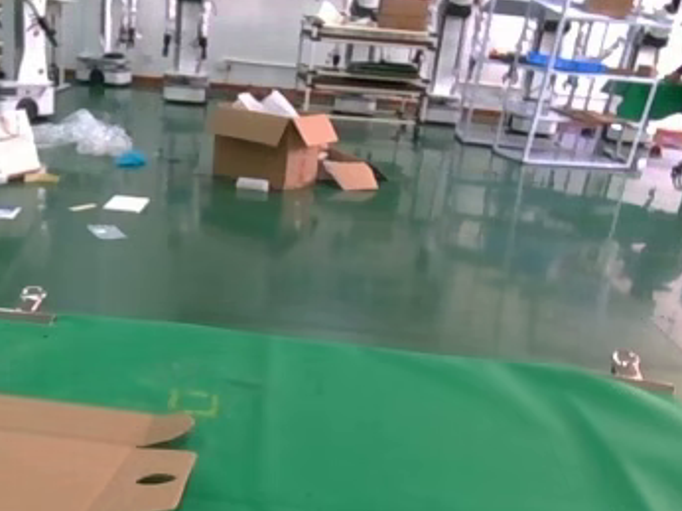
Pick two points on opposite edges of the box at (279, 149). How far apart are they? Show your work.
True span ≈ 56.7 cm
Edges: (215, 142), (319, 154)
Apparent span = √((319 - 215)² + (154 - 142)²) = 105 px
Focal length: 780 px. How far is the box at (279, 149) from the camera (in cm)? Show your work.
Distance = focal length × true span / apparent span = 780 × 56.7 / 105 = 421.2 cm
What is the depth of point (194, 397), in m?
0.628
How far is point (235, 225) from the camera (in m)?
3.728
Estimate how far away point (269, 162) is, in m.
4.109
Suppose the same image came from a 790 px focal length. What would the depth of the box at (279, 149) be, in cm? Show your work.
Distance = focal length × true span / apparent span = 790 × 56.7 / 105 = 426.6 cm
